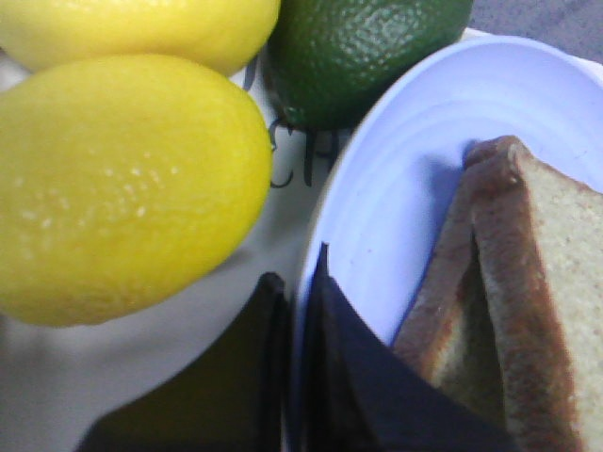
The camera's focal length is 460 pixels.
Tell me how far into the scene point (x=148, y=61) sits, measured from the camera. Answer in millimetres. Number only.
105
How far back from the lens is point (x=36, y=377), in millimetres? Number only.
119
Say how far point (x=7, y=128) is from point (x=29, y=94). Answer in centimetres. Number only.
0.8
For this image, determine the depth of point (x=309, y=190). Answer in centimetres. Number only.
18.2
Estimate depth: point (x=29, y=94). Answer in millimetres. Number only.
93
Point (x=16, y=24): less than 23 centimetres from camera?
yes
